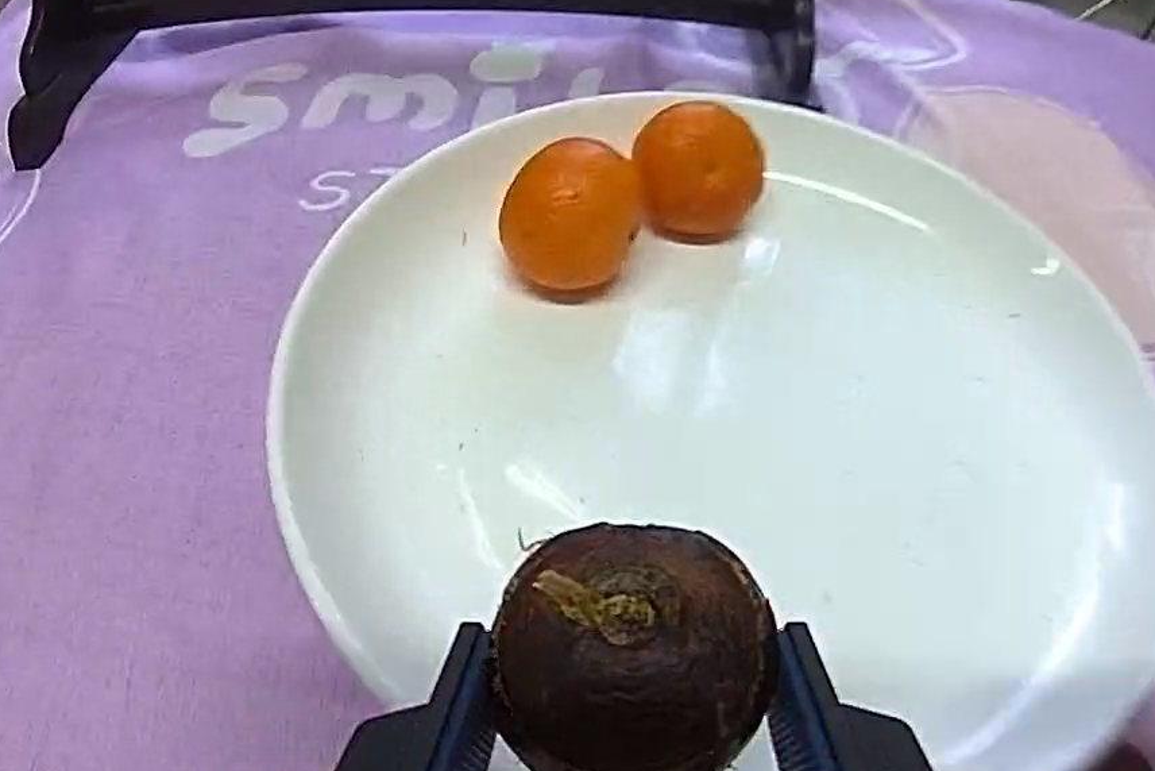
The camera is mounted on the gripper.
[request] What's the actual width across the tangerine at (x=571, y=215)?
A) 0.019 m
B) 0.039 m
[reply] B) 0.039 m
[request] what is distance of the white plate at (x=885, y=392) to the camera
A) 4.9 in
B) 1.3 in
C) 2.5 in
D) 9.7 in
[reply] D) 9.7 in
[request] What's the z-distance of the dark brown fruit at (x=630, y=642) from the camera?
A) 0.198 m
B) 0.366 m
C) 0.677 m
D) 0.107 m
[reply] D) 0.107 m
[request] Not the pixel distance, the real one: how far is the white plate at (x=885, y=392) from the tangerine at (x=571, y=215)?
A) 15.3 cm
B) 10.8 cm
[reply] B) 10.8 cm
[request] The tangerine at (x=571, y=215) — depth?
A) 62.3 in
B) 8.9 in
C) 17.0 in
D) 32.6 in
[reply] B) 8.9 in
